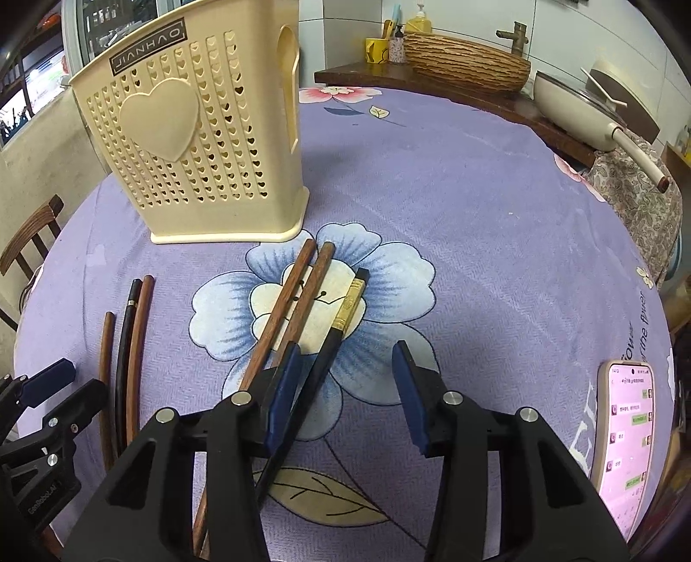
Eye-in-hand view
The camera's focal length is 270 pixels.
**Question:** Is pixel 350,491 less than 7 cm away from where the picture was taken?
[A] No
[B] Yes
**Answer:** [A] No

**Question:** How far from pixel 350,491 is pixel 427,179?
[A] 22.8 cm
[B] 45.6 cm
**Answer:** [A] 22.8 cm

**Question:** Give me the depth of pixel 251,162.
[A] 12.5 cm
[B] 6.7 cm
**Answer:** [A] 12.5 cm

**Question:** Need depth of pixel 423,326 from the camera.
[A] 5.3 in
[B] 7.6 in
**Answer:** [A] 5.3 in

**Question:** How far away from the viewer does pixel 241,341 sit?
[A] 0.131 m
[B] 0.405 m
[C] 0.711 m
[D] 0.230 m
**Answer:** [A] 0.131 m

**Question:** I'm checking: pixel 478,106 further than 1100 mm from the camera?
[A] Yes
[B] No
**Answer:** [B] No

